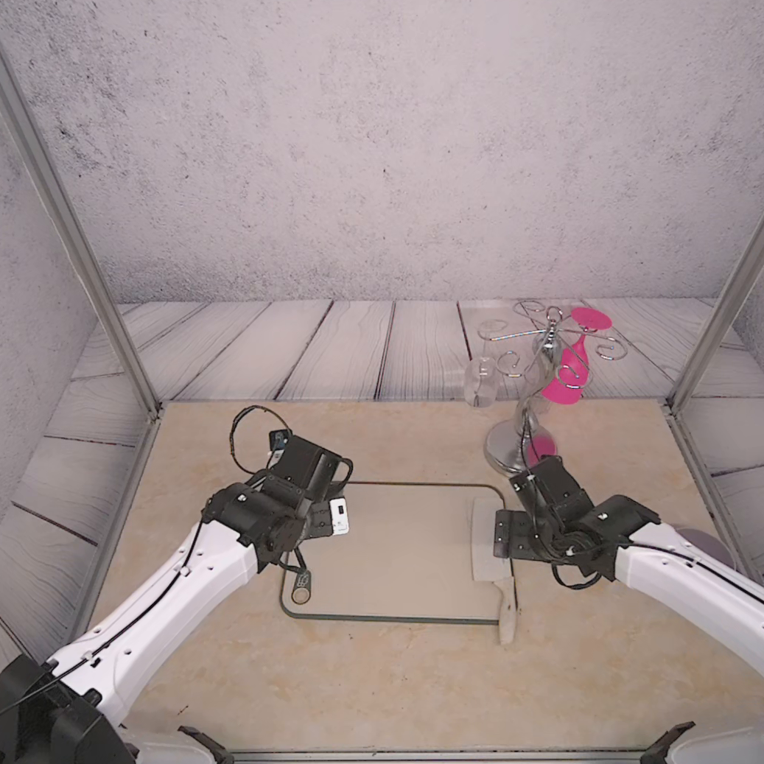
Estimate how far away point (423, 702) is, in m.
0.836
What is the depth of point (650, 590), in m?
0.544
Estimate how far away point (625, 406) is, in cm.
124.6
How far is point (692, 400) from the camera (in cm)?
123.4
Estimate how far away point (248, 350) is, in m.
1.169
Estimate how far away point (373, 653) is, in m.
0.890
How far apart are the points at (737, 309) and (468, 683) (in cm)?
85.5
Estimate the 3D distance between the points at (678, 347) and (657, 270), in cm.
21.3
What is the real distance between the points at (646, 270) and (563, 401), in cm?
28.2
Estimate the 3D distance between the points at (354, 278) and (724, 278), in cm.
69.6
